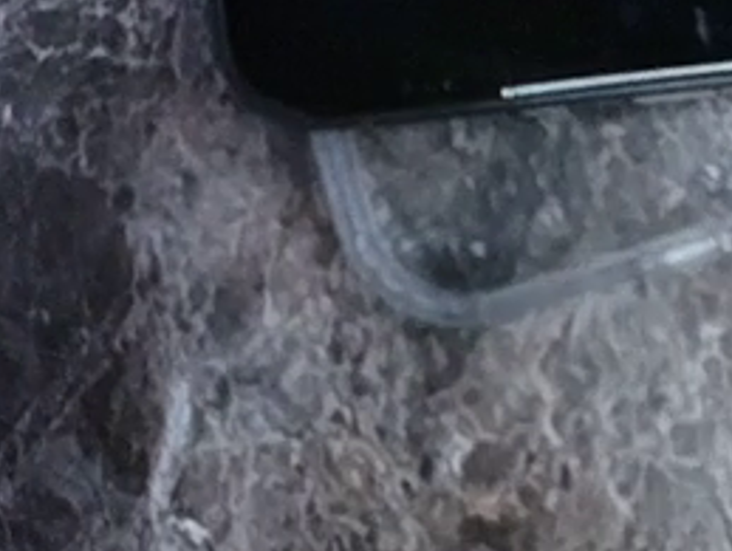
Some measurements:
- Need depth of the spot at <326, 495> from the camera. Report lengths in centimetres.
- 11.8 cm.
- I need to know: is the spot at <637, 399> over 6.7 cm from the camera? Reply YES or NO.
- YES.
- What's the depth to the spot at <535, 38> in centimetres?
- 10.6 cm.
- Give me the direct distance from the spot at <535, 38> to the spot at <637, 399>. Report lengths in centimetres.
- 4.4 cm.
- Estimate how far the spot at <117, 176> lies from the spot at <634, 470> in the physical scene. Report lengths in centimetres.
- 7.4 cm.
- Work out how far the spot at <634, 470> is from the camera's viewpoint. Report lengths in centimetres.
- 11.2 cm.
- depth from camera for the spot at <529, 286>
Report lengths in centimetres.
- 11.4 cm.
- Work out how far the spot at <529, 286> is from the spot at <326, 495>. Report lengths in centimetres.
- 3.6 cm.
